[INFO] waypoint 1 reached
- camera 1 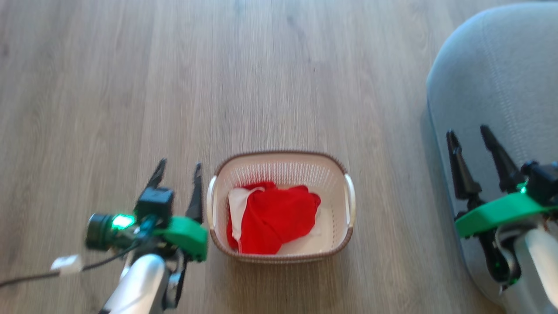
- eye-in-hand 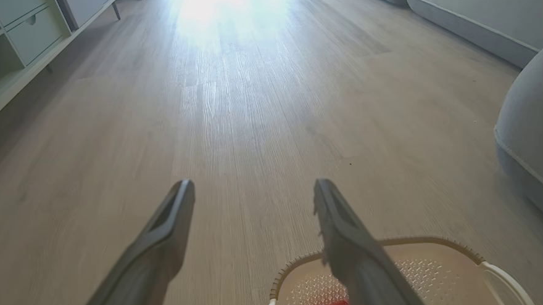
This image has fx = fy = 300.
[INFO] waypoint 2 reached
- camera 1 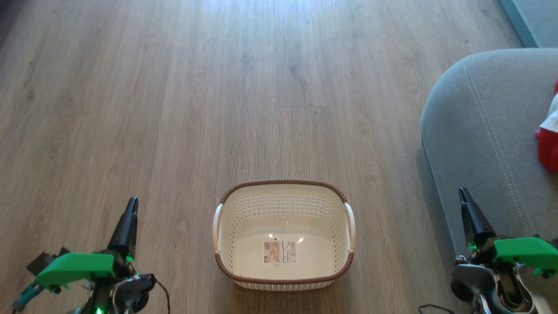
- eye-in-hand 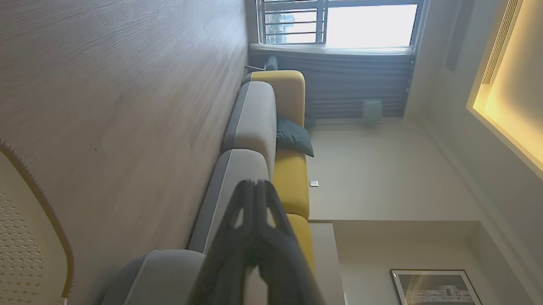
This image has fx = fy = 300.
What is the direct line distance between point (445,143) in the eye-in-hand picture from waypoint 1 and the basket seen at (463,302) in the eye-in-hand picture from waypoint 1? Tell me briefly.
Looks like 47 cm.

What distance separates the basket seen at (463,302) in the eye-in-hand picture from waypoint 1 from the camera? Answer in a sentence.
It's roughly 43 cm from the lens.

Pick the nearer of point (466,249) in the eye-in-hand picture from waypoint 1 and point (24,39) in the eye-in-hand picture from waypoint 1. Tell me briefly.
Point (466,249) in the eye-in-hand picture from waypoint 1, I think.

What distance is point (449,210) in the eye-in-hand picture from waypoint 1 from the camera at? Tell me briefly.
64 cm from the camera.

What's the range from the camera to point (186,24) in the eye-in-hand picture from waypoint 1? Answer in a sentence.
I'd say 192 cm.

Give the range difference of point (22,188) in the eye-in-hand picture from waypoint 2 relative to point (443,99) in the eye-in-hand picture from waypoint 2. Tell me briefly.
Approximately -346 cm.

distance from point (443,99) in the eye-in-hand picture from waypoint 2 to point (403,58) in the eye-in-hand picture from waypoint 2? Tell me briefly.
Roughly 75 cm in a straight line.

